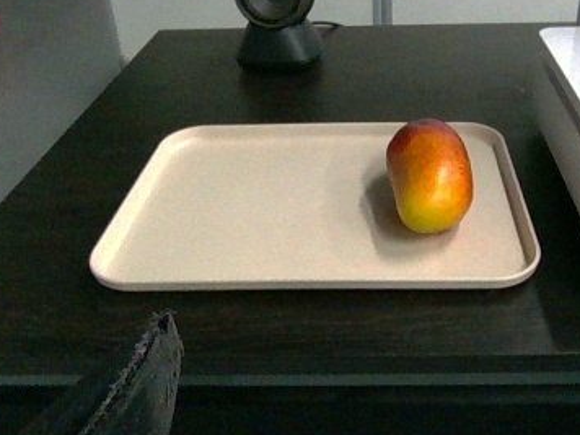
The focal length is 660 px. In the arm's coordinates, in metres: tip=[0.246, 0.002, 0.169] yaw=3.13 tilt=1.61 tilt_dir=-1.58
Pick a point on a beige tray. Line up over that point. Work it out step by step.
Beige tray: at (253, 212)
Going straight down, the gripper lands: below the picture
Offset right in the picture ≈ -0.108 m
Offset up in the picture ≈ 0.350 m
Picture right, in the arm's axes = (cos(yaw), sin(yaw)) = (cos(3.13), sin(3.13)) = (-1.000, 0.012)
Picture up, in the arm's axes = (-sin(yaw), cos(yaw)) = (-0.012, -1.000)
Move = offset right × picture right + offset up × picture up = -0.108 × (-1.000, 0.012) + 0.350 × (-0.012, -1.000) = (0.104, -0.351) m
New position = tip + move = (0.246, 0.002) + (0.104, -0.351) = (0.350, -0.349) m
Length of the move = √(0.104² + (-0.351)²) = 0.366 m
Lined up to begin with (within 0.02 m)? 0.366 ≥ 0.02, so no
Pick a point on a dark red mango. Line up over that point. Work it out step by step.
Dark red mango: at (430, 178)
Going straight down, the gripper lands: below the picture
Offset right in the picture ≈ 0.023 m
Offset up in the picture ≈ 0.312 m
Picture right, in the arm's axes = (cos(yaw), sin(yaw)) = (cos(3.13), sin(3.13)) = (-1.000, 0.012)
Picture up, in the arm's axes = (-sin(yaw), cos(yaw)) = (-0.012, -1.000)
Move = offset right × picture right + offset up × picture up = 0.023 × (-1.000, 0.012) + 0.312 × (-0.012, -1.000) = (-0.027, -0.312) m
New position = tip + move = (0.246, 0.002) + (-0.027, -0.312) = (0.219, -0.310) m
Length of the move = √((-0.027)² + (-0.312)²) = 0.313 m
Lined up to begin with (within 0.02 m)? 0.313 ≥ 0.02, so no
